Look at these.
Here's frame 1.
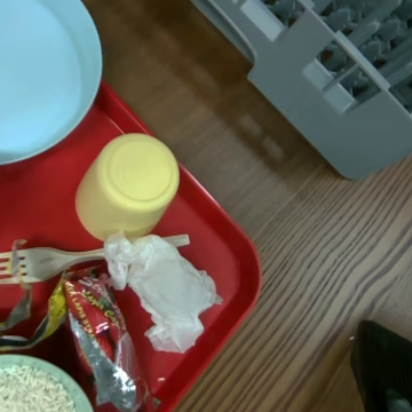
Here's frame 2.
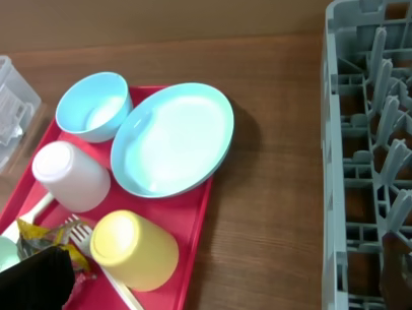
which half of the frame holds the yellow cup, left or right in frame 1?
left
